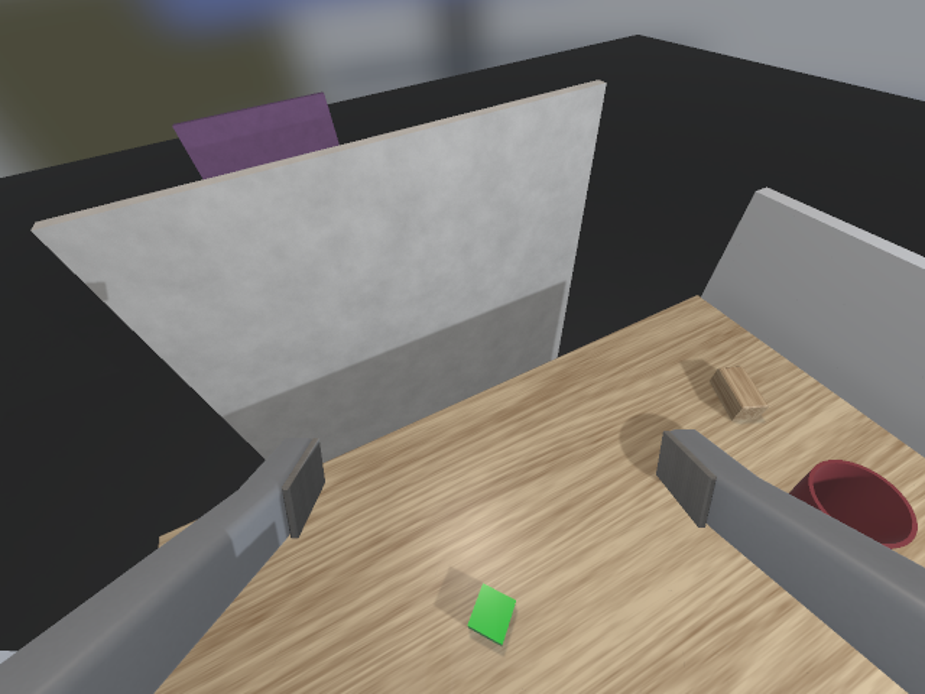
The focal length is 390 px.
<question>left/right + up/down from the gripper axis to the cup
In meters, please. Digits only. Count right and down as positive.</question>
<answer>[0.332, 0.164]</answer>
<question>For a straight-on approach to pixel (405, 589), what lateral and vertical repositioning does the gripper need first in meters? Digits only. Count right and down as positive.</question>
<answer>[-0.057, 0.268]</answer>
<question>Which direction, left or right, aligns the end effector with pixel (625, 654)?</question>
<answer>right</answer>
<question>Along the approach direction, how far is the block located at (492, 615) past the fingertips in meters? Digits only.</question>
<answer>0.149</answer>
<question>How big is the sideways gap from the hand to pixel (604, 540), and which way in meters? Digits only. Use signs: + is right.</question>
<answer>0.136</answer>
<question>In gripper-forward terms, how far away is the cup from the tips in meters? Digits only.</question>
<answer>0.171</answer>
